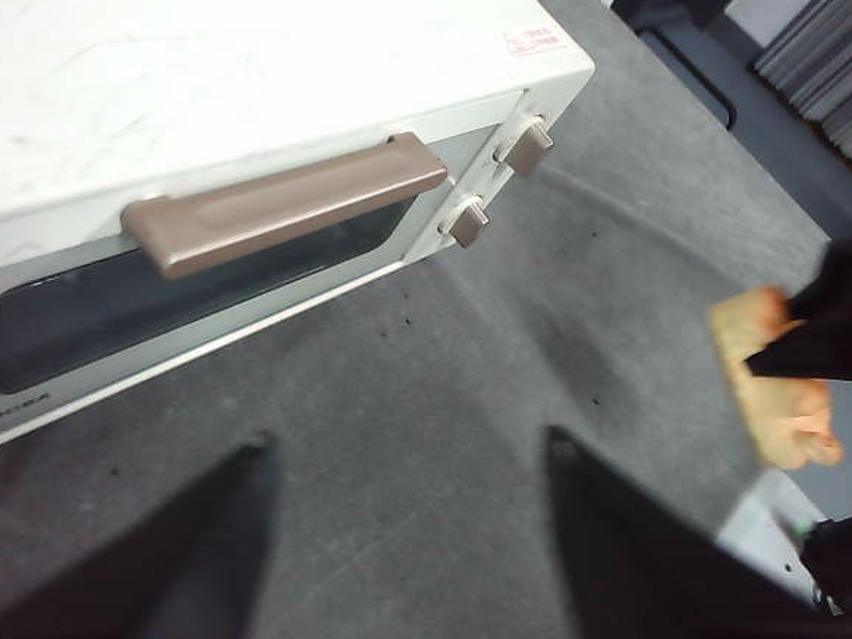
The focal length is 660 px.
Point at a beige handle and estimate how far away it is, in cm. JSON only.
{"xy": [189, 235], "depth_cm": 22.2}
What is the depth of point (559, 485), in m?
0.103
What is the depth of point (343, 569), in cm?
37.1
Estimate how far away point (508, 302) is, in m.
0.547
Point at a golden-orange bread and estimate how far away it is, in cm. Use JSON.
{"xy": [786, 411], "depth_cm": 35.4}
